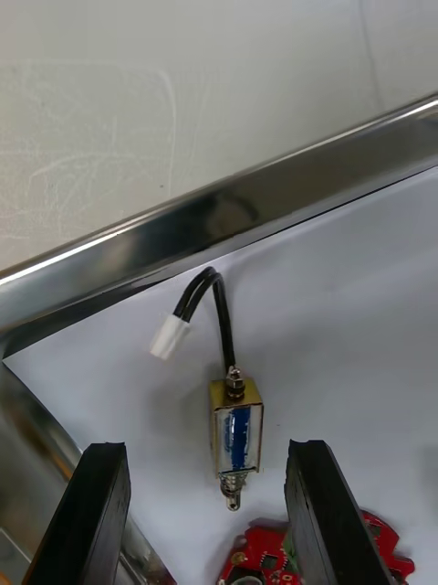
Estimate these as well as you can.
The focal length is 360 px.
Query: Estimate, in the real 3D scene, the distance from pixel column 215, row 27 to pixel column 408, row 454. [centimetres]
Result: Approximately 17 centimeters.
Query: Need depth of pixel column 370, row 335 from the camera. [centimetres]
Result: I'd estimate 12 centimeters.
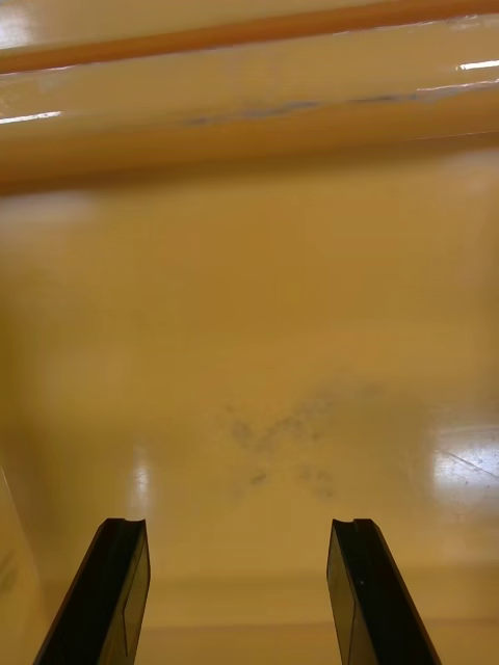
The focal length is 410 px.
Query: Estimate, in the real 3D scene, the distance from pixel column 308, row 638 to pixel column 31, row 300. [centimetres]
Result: Approximately 25 centimeters.
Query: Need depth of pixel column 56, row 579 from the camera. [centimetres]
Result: I'd estimate 24 centimeters.
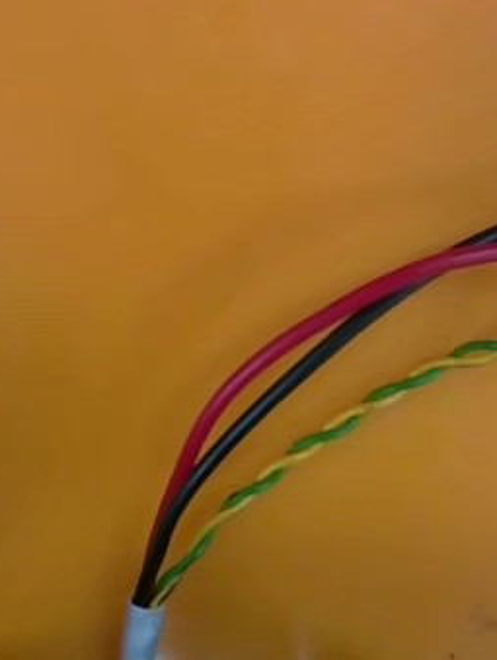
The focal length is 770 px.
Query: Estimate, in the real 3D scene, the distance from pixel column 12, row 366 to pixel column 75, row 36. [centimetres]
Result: Approximately 4 centimeters.
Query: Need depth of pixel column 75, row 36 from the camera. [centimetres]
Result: I'd estimate 8 centimeters.
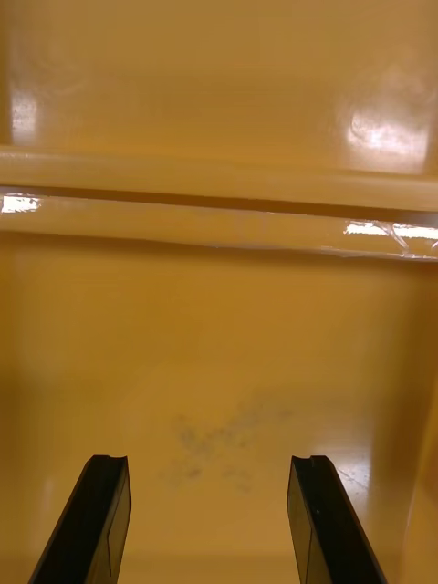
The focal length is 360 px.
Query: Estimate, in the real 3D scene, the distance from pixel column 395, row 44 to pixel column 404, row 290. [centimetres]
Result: Approximately 14 centimeters.
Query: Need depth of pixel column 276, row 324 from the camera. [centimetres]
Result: I'd estimate 23 centimeters.
